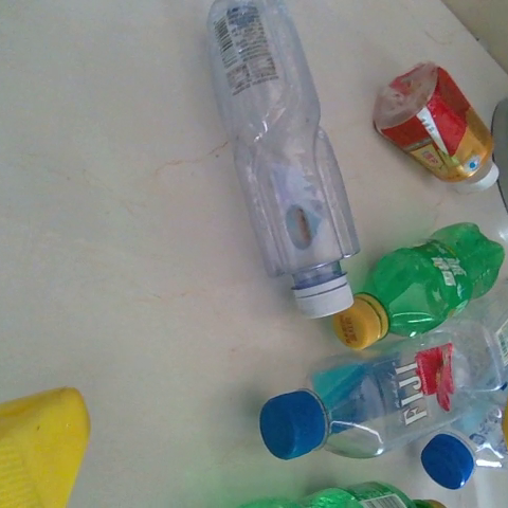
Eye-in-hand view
Answer right or left: which side of the green bottle near (427,283) is the gripper on in the image?
Answer:
Left.
Direction in the image for moving the green bottle near (427,283) to the labelled bottle near (264,87)? Answer up or down.
Answer:
Up.
Which way — right or left — should the gripper move to back off from the labelled bottle near (264,87)?
Answer:
Right.
Moving the gripper 300 mm ahead, are its fingertips carried past the green bottle near (427,283)?
Answer:
Yes.
